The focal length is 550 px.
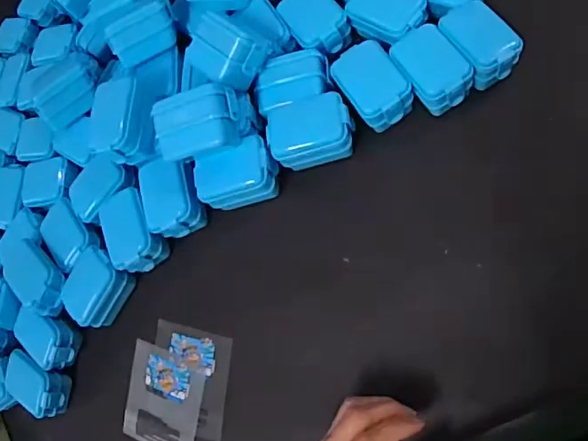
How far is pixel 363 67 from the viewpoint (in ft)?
1.26

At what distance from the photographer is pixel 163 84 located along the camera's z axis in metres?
0.44

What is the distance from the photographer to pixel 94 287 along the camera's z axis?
0.42 m

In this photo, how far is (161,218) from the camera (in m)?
0.41

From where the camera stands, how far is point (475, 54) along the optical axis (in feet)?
1.18

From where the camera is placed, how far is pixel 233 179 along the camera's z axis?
1.316 feet

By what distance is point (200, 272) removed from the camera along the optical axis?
0.44 m

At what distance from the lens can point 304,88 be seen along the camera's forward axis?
404 mm

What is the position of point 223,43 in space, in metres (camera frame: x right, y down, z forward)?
(-0.058, -0.124, 0.384)

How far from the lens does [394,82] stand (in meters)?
0.37
